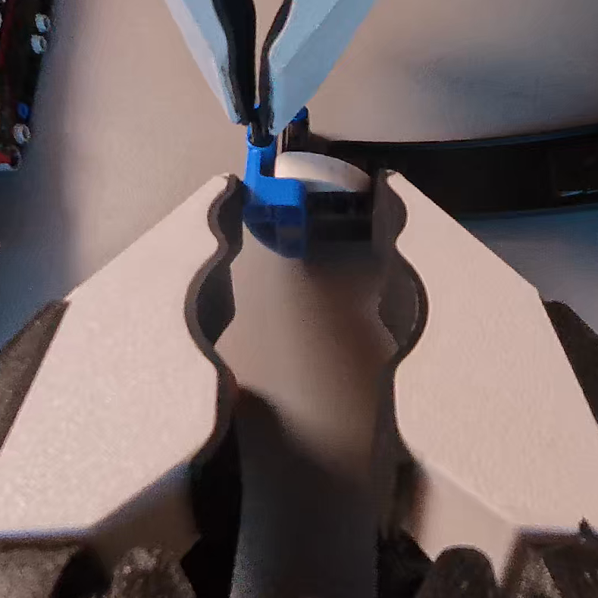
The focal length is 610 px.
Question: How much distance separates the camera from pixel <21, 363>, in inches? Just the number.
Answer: 3.3

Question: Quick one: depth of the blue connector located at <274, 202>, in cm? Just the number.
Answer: 13.8

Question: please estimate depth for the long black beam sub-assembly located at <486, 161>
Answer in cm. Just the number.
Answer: 15.8

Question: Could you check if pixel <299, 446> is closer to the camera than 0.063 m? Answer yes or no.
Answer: No

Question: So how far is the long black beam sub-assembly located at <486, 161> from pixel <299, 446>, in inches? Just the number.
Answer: 3.4

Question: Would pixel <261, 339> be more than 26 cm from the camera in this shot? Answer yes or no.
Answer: No

